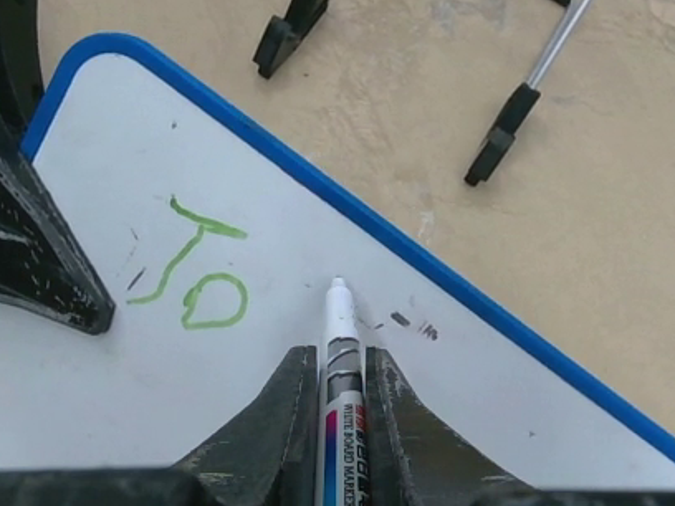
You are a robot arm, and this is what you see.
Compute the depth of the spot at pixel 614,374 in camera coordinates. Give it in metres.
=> Depth: 0.372 m.
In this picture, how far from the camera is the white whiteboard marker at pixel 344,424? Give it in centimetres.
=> I'd estimate 12.4 cm.
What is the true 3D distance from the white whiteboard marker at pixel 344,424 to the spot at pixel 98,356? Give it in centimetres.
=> Somewhere around 13.0 cm.
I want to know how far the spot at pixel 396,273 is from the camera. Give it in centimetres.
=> Somewhere near 19.8 cm.
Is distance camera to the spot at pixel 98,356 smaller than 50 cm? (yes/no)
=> yes
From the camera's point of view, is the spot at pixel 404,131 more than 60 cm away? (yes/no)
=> no
